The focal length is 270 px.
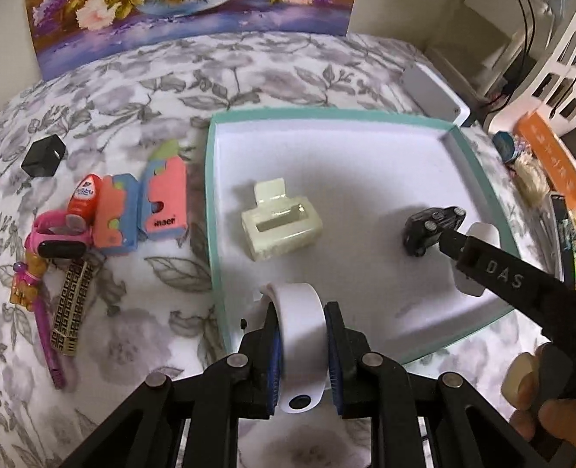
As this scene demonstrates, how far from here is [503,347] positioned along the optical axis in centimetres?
19.1

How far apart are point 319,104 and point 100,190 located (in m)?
0.25

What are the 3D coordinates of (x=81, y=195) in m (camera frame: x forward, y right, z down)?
(0.175, -0.177, -0.034)

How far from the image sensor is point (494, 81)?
0.33 metres

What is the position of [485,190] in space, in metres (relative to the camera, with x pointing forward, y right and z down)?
(0.246, 0.229, -0.053)

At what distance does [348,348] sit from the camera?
0.08 meters

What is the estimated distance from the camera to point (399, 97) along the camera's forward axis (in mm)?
322

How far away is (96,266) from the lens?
181 millimetres

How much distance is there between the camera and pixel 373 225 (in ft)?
0.74

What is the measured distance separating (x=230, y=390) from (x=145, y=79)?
1.162 ft

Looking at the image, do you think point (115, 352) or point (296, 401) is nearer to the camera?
point (296, 401)

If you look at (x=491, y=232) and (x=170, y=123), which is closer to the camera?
(x=491, y=232)

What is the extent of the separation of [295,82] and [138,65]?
0.24 metres

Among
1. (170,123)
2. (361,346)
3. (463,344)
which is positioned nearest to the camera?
(361,346)

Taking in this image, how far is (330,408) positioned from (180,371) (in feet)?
0.37

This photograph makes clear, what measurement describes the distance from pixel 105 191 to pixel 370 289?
0.774 ft

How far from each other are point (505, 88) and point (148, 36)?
625mm

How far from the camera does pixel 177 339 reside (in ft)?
0.56

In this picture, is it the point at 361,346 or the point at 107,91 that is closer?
the point at 361,346

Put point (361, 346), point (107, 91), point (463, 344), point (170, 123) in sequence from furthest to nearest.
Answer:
point (107, 91), point (170, 123), point (463, 344), point (361, 346)

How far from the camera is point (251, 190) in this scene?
22.3 cm

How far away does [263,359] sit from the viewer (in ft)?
0.26

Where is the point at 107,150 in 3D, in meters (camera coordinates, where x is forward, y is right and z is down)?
(0.226, -0.193, -0.090)
